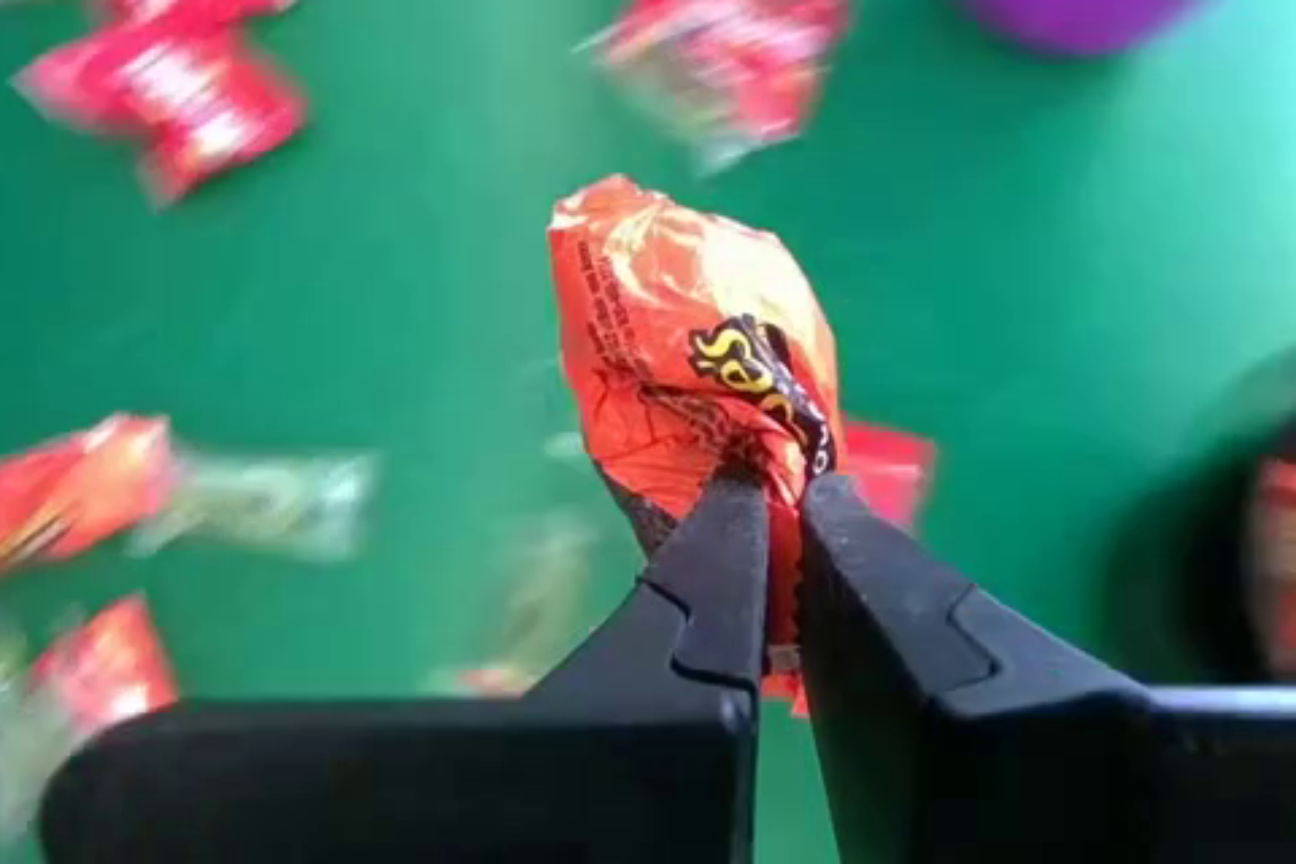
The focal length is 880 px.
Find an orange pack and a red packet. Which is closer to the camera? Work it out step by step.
Orange pack: at (697, 336), depth ~ 10.6 cm
Red packet: at (25, 511), depth ~ 28.5 cm
Depths: 10.6 < 28.5
Answer: orange pack
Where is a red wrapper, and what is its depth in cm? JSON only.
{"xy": [103, 670], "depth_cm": 27.5}
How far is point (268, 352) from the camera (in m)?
0.321
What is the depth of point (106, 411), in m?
0.311
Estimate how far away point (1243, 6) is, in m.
0.400
